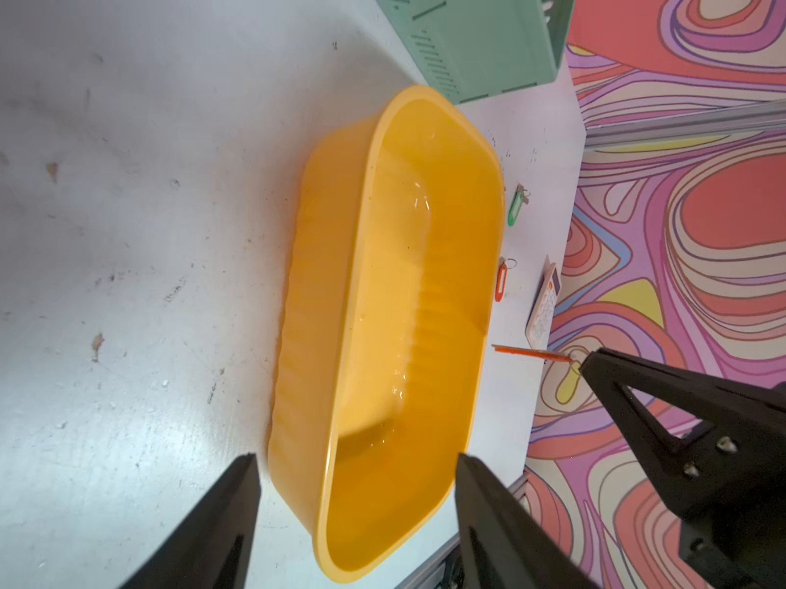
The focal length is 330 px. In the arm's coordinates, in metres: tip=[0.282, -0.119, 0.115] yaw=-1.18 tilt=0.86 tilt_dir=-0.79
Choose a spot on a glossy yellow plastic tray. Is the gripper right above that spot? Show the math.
Glossy yellow plastic tray: at (400, 215)
Where the gripper would land: (202, 371)
Gap right in the picture ≈ 0.159 m
Gap up in the picture ≈ 0.074 m
Picture right, in the arm's axes = (cos(yaw), sin(yaw)) = (cos(-1.18), sin(-1.18)) = (0.381, -0.925)
Picture up, in the arm's axes = (-sin(yaw), cos(yaw)) = (0.925, 0.381)
Move = gap right * picture right + gap up * picture up = 0.159 * (0.381, -0.925) + 0.074 * (0.925, 0.381) = (0.129, -0.119) m
New position = tip + move = (0.282, -0.119) + (0.129, -0.119) = (0.411, -0.238) m
Length of the move = sqrt(0.129^2 + (-0.119)^2) = 0.176 m
Lined up (within 0.02 m)? 0.176 >= 0.02, so no
